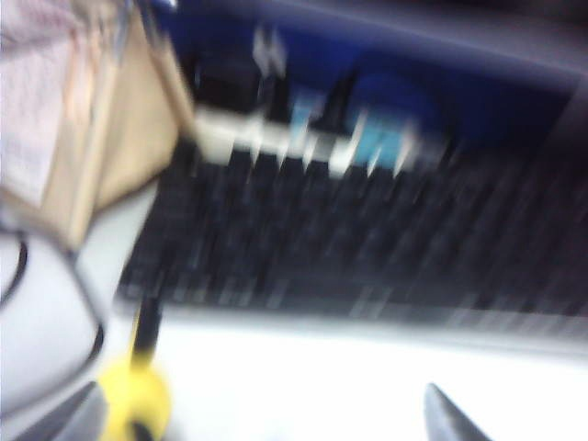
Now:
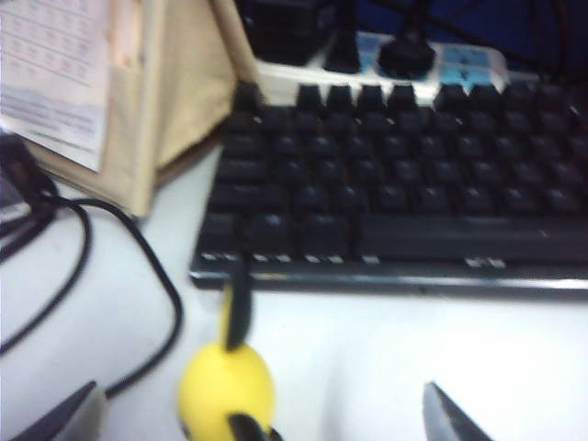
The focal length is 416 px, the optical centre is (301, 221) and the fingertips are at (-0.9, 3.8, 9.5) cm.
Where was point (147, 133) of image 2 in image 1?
[88, 180]
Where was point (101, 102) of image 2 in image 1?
[50, 149]
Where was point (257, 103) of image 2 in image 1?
[194, 161]
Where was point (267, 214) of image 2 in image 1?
[188, 260]
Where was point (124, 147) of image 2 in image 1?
[66, 188]
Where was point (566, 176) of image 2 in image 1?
[434, 250]
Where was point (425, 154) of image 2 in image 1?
[328, 220]
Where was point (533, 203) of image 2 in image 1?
[403, 268]
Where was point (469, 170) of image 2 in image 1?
[361, 237]
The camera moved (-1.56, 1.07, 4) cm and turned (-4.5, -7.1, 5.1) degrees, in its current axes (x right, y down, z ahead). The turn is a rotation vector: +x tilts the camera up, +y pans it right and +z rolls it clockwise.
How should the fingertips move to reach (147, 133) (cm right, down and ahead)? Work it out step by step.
Same point in image 1: (88, 180)
Lens distortion: small
Corrected for the turn = (88, 180) rotated by (4.5, 7.1, -5.1) degrees = (144, 166)
Shift in y = 166 - 133 = 33 px
Pixels from centre = 166 - 221 = -55 px
Depth = (focal length × move down - pixels from centre × move ahead) / shift = (416 × 1.07 - (-55) × 4) / 33 = (445.12 - (-220)) / 33 = 665.12 / 33 = 20.2 cm
Right of the camera = (x - centre x) × depth / focal length = (147 - 301) × 20.2 / 416 = -7.5 cm
Down from the camera = (y - centre y) × depth / focal length = (133 - 221) × 20.2 / 416 = -4.3 cm
From the fingertips = (right, down, depth) - fingertips = (-7.5, -4.3, 20.2) - (-0.9, 3.8, 9.5) = (-6.6, -8.1, 10.7) cm
Between the fingers? no
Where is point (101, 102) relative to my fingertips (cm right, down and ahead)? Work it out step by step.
Same point in image 1: (50, 149)
Lens distortion: small
Corrected for the turn = (50, 149) rotated by (4.5, 7.1, -5.1) degrees = (106, 140)
Shift in y = 140 - 102 = 38 px
Pixels from centre = 140 - 221 = -81 px
Depth = (focal length × move down - pixels from centre × move ahead) / shift = (416 × 1.07 - (-81) × 4) / 38 = (445.12 - (-324)) / 38 = 769.12 / 38 = 20.2 cm
Right of the camera = (x - centre x) × depth / focal length = (101 - 301) × 20.2 / 416 = -9.7 cm
Down from the camera = (y - centre y) × depth / focal length = (102 - 221) × 20.2 / 416 = -5.8 cm
From the fingertips = (right, down, depth) - fingertips = (-9.7, -5.8, 20.2) - (-0.9, 3.8, 9.5) = (-8.8, -9.6, 10.7) cm
Between the fingers? no
